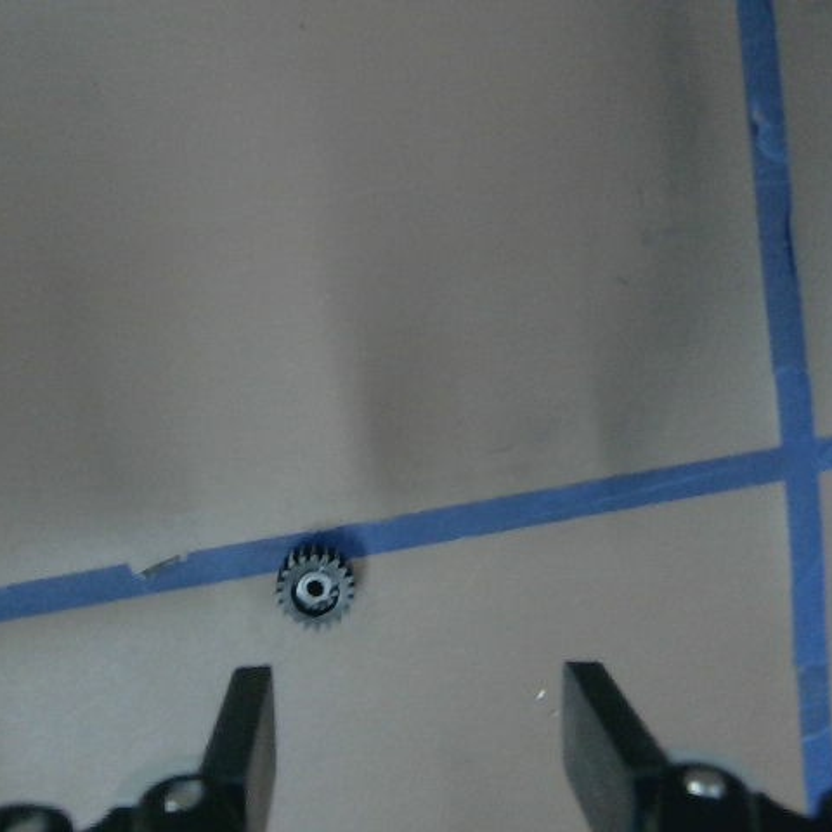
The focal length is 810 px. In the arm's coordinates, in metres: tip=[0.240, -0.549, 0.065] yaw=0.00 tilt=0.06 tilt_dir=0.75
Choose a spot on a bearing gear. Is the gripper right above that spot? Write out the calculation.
Bearing gear: at (316, 576)
Where the gripper would land: (388, 601)
Gap right in the picture ≈ -0.020 m
Gap up in the picture ≈ 0.009 m
Picture right, in the arm's axes = (cos(yaw), sin(yaw)) = (cos(0.00), sin(0.00)) = (1.000, 0.000)
Picture up, in the arm's axes = (-sin(yaw), cos(yaw)) = (0.000, 1.000)
Move = gap right × picture right + gap up × picture up = -0.020 × (1.000, 0.000) + 0.009 × (0.000, 1.000) = (-0.020, 0.009) m
Goal = tip + move = (0.240, -0.549) + (-0.020, 0.009) = (0.220, -0.540) m
Length of the move = √((-0.020)² + 0.009²) = 0.022 m
Lined up (within 0.02 m)? 0.022 ≥ 0.02, so no
